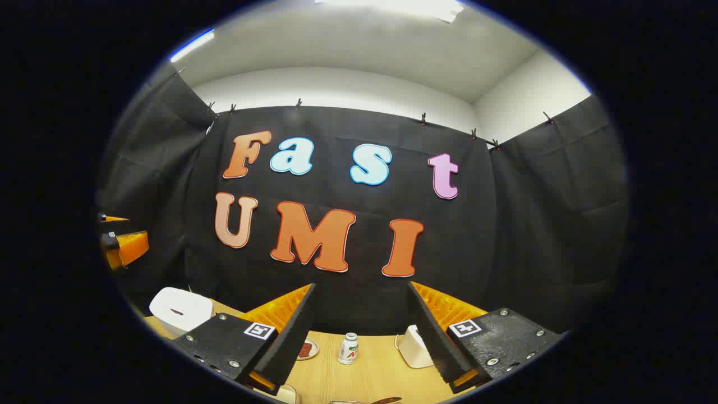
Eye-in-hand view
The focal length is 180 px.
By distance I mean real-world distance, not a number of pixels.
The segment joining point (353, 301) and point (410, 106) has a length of 195 cm.
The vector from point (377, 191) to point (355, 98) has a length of 131 cm.
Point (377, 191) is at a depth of 83 cm.
